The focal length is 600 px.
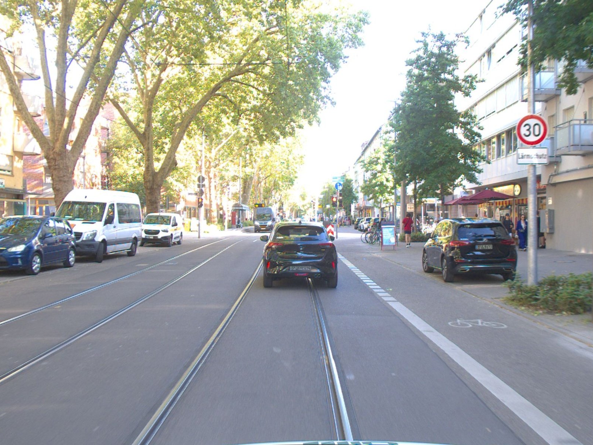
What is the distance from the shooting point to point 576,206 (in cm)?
2460

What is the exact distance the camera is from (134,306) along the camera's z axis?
10965 millimetres

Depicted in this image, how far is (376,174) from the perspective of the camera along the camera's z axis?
60.9 m

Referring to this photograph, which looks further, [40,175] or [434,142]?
[40,175]

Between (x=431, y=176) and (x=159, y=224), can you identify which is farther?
(x=159, y=224)

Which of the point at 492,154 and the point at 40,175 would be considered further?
the point at 40,175

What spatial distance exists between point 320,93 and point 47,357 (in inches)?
1370

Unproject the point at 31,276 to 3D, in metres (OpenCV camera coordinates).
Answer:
(-7.33, 1.42, 16.89)

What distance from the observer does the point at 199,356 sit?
22.4 ft

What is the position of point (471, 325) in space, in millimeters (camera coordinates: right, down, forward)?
(2628, 1471, 8887)

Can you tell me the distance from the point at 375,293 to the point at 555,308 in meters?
3.69

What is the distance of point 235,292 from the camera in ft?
41.3

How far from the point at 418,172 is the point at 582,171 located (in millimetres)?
9391

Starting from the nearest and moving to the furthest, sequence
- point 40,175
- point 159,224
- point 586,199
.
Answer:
point 586,199
point 159,224
point 40,175

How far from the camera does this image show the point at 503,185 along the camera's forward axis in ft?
122

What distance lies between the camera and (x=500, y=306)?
1091 centimetres

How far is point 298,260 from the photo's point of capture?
41.9 feet

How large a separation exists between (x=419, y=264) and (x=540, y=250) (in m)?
7.84

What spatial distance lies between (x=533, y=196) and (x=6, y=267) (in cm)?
2618

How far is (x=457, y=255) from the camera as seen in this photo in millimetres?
14549

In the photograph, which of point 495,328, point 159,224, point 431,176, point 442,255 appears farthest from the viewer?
point 159,224

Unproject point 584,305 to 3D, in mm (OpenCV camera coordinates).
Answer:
(4906, 1341, 10026)

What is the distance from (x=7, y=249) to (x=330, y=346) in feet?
40.2
